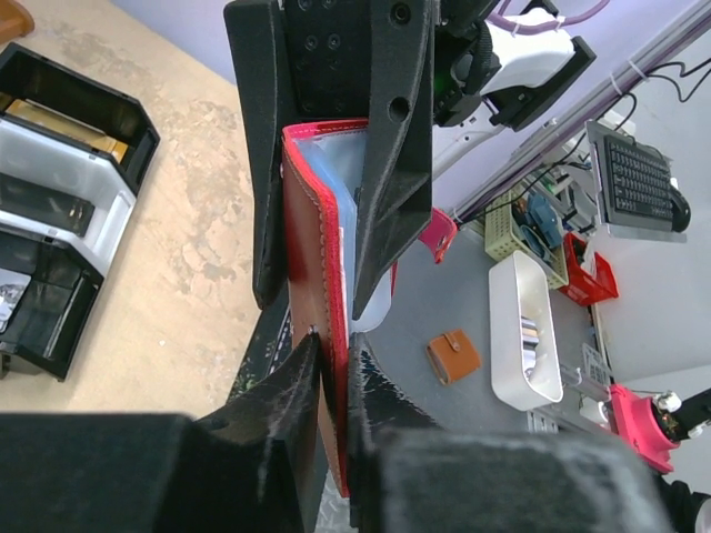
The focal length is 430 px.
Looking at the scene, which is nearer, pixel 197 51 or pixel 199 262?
pixel 199 262

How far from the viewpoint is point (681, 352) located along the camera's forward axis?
2.39 meters

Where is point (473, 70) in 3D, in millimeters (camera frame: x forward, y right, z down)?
(307, 81, -143)

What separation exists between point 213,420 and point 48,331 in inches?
18.69

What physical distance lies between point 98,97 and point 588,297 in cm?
312.6

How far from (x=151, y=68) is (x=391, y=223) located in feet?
2.32

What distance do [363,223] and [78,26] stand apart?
764mm

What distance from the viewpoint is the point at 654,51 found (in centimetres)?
67.7

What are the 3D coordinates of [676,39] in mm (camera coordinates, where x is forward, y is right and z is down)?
(658, 485, -355)

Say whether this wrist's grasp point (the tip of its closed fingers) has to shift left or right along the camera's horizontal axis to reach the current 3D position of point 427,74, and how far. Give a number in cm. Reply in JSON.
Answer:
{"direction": "right", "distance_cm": 3.5}

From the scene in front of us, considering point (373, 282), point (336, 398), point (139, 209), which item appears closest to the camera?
point (336, 398)

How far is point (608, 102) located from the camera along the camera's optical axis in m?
0.73

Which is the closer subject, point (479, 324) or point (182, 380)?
point (182, 380)

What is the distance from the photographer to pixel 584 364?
2643mm

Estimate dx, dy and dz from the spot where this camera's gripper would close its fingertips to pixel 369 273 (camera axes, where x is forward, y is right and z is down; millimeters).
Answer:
(31, 12, -23)

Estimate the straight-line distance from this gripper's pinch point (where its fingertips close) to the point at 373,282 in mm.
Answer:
44

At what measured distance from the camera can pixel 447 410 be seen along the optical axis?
70.3 centimetres

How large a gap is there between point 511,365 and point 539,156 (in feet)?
1.33

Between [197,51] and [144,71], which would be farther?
[197,51]

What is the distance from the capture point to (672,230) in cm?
87.8

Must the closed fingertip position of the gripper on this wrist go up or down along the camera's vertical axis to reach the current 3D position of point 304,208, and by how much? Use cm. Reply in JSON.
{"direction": "up", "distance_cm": 4.3}

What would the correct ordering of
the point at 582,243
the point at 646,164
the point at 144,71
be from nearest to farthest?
the point at 144,71 → the point at 646,164 → the point at 582,243

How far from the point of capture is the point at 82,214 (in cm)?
51.7

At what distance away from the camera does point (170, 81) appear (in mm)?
727

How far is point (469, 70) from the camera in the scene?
30.7 cm

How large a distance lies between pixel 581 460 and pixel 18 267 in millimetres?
554

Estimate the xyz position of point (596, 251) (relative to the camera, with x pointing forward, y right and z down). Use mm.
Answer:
(3161, 1731, -139)
